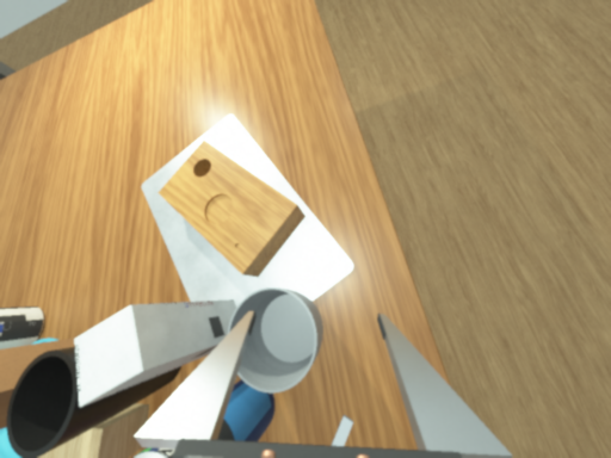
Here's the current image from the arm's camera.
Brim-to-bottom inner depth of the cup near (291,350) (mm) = 60
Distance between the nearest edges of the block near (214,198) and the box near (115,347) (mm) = 41
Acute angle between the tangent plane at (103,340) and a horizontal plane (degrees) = 0
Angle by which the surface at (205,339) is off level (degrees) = 90
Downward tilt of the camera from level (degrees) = 69
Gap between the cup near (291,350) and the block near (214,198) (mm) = 30
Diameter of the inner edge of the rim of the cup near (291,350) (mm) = 80
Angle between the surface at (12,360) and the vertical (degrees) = 0
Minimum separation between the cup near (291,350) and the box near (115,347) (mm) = 15
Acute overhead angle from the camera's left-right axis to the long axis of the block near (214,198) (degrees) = 39
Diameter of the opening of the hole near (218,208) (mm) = 40
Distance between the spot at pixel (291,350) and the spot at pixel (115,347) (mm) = 156
